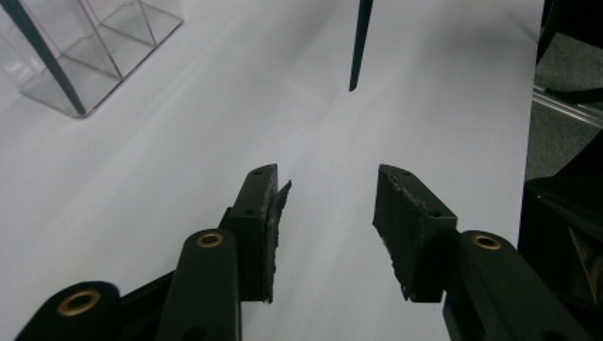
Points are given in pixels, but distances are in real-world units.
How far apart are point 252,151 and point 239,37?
0.385ft

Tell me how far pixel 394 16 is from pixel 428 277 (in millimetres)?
301

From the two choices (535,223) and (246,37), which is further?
(535,223)

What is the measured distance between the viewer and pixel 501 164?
0.24 metres

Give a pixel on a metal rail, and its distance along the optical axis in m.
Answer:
(568, 107), 1.211 m

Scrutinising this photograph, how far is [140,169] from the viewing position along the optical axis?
20.3 cm

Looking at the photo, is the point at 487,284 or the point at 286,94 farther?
the point at 286,94

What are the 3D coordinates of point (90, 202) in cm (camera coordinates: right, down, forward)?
(-13.0, 2.0, 18.9)

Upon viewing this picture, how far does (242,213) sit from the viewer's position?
3.00 inches

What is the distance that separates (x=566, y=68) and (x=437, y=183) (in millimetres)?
1601

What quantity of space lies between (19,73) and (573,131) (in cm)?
155.7

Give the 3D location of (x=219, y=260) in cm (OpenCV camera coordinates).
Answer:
(-1.7, 1.9, 6.4)

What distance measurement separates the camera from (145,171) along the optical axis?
202 mm

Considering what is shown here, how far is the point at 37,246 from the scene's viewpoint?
0.572 feet

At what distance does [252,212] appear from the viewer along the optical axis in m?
0.08

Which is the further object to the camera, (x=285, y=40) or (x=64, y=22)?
(x=285, y=40)

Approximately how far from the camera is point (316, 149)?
0.22 meters

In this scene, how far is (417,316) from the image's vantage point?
178 mm

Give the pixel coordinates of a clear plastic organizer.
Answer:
(86, 49)
